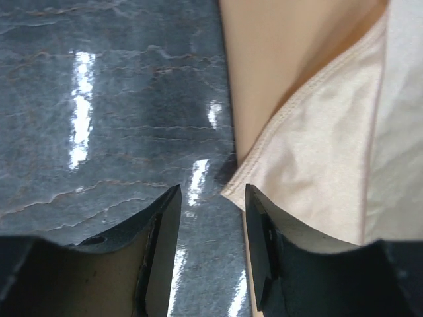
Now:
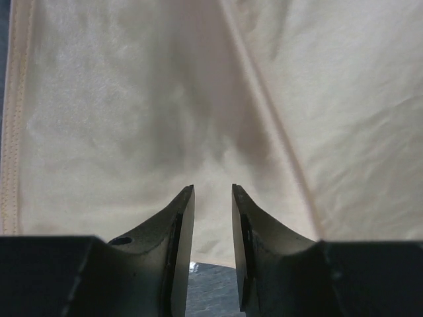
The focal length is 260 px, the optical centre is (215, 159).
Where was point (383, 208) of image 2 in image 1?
hidden
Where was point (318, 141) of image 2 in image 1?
hidden
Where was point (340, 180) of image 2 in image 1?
hidden
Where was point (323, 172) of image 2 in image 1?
hidden
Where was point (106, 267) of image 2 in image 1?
on the gripper
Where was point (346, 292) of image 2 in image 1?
on the gripper
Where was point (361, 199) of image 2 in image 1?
hidden
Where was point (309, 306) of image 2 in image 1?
on the gripper
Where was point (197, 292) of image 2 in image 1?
out of view
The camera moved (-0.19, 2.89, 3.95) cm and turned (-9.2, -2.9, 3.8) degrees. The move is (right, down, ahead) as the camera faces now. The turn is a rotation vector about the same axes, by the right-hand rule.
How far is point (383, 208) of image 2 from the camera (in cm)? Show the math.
Same point in image 1: hidden, so can't triangulate
Estimated depth ≈ 23.3 cm
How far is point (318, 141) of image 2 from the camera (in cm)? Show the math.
Same point in image 1: hidden, so can't triangulate
Estimated depth ≈ 17.6 cm
